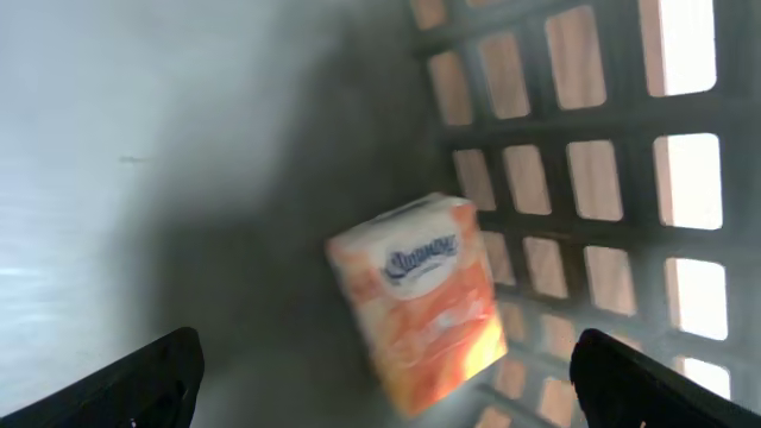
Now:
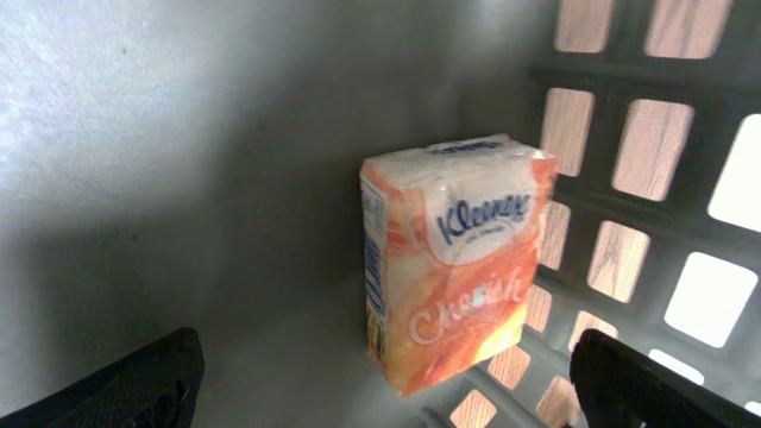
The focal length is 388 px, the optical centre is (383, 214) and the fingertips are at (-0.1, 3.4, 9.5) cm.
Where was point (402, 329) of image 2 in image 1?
[388, 358]
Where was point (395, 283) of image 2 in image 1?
[367, 323]
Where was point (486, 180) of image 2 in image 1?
[413, 231]
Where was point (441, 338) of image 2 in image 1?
[424, 359]
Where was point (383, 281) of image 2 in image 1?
[362, 324]
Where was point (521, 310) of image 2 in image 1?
[493, 325]
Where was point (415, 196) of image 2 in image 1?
[360, 257]
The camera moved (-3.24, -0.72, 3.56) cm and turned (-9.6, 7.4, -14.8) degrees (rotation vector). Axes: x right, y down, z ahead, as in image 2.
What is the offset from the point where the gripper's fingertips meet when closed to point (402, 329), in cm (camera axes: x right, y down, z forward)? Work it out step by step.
Match in image 1: (388, 358)
Lens distortion: small
With the camera's turn undone = (388, 358) rotated by (9.6, -7.4, 14.8) degrees = (311, 280)
Parallax in x = 311 − 402 = -91 px
Pixels from centre = 311 − 383 = -72 px
Depth = (focal length × move right − pixels from centre × move ahead) / parallax = (388 × (-3.24) − (-72) × 3.56) / (-91) = (-1257.12 − (-256.32)) / (-91) = -1000.8 / (-91) = 11.0 cm
Right of the camera = (x − centre x) × depth / focal length = (402 − 383) × 11.0 / 388 = 0.5 cm
Down from the camera = (y − centre y) × depth / focal length = (329 − 214) × 11.0 / 388 = 3.3 cm
Offset = (right, down, depth) − fingertips = (0.5, 3.3, 11.0) − (-0.1, 3.4, 9.5) = (0.6, -0.1, 1.5) cm
Is that point where the fingertips would close? maybe
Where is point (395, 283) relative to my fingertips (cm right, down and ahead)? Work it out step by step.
Match in image 1: (367, 323)
Lens distortion: small
With the camera's turn undone = (367, 323) rotated by (9.6, -7.4, 14.8) degrees = (299, 243)
Parallax in x = 299 − 395 = -96 px
Pixels from centre = 299 − 383 = -84 px
Depth = (focal length × move right − pixels from centre × move ahead) / parallax = (388 × (-3.24) − (-84) × 3.56) / (-96) = (-1257.12 − (-299.04)) / (-96) = -958.08 / (-96) = 10.0 cm
Right of the camera = (x − centre x) × depth / focal length = (395 − 383) × 10.0 / 388 = 0.3 cm
Down from the camera = (y − centre y) × depth / focal length = (283 − 214) × 10.0 / 388 = 1.8 cm
Offset = (right, down, depth) − fingertips = (0.3, 1.8, 10.0) − (-0.1, 3.4, 9.5) = (0.4, -1.6, 0.5) cm
Is that point where the fingertips would close? maybe
